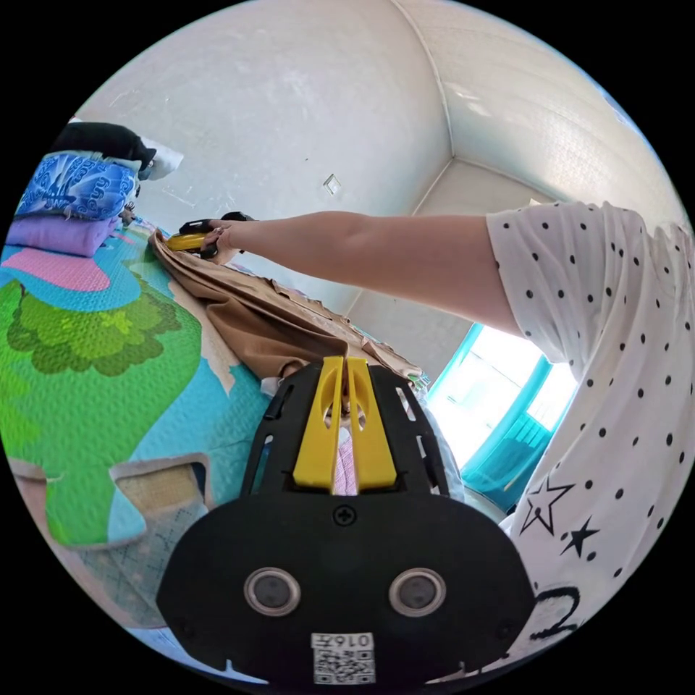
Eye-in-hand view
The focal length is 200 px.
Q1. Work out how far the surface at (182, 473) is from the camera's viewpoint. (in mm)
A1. 69 mm

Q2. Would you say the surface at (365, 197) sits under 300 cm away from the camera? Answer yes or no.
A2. yes

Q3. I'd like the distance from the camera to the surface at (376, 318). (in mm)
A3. 1933 mm

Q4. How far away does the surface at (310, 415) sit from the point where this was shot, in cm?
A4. 8 cm

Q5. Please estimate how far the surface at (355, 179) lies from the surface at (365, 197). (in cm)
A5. 19 cm

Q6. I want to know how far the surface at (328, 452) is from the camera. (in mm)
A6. 69 mm

